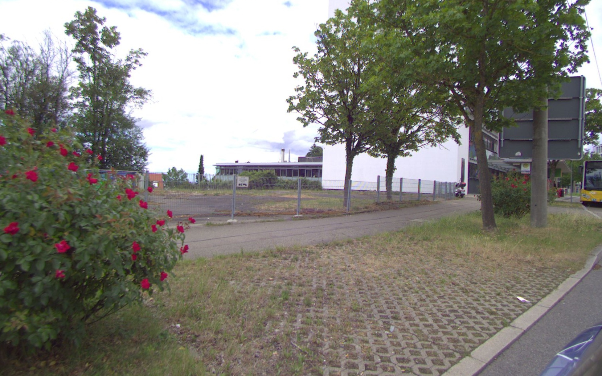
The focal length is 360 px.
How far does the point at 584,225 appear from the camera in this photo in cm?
1059

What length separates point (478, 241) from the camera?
776 centimetres

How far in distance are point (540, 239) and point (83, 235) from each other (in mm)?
9785

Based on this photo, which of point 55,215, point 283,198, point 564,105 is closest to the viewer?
point 55,215

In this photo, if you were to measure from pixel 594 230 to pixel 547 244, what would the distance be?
3.59 metres

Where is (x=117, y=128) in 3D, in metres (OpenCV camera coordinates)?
(-15.95, -4.93, 30.18)

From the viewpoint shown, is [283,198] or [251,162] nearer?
[283,198]

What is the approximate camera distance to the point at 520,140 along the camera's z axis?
14465mm

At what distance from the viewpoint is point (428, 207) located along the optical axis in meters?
16.2

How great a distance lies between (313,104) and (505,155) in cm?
775

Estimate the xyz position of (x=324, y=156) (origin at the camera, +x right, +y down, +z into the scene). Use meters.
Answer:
(2.49, -3.21, 38.10)

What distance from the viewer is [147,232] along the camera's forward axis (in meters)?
7.77

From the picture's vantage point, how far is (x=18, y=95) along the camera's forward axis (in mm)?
23909

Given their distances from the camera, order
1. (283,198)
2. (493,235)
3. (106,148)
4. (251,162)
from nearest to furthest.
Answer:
(493,235)
(283,198)
(106,148)
(251,162)

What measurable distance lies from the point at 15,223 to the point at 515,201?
1332cm

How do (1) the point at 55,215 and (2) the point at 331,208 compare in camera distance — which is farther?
(2) the point at 331,208

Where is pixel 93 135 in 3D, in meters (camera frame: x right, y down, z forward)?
(-17.17, -4.20, 28.63)

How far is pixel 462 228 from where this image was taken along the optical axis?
9451 mm

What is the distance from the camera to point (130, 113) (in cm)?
3122

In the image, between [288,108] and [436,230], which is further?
[288,108]

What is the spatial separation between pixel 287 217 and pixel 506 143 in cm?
951

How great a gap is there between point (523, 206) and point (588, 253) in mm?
5879

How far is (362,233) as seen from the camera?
8676 millimetres
